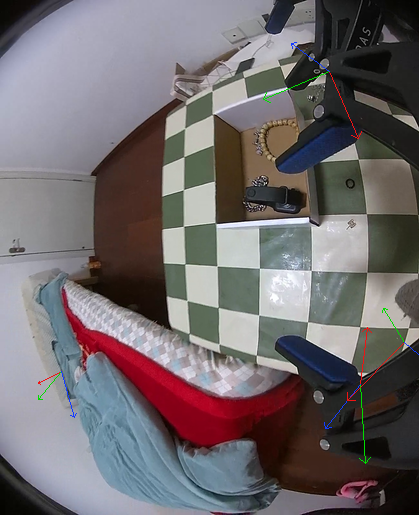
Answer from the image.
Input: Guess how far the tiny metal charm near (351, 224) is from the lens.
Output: 213 mm
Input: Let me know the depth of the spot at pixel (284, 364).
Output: 278 mm
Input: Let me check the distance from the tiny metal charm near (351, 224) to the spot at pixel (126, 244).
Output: 1495 mm
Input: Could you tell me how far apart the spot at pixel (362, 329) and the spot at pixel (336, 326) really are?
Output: 41 mm
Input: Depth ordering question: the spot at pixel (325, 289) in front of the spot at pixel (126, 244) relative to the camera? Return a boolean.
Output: true
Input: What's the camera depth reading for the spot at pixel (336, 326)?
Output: 229 mm
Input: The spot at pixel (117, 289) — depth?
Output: 1590 mm
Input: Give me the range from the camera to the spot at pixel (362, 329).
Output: 205 mm
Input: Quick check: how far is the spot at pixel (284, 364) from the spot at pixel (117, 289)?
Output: 1662 mm
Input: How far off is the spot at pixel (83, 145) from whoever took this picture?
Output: 1206 mm
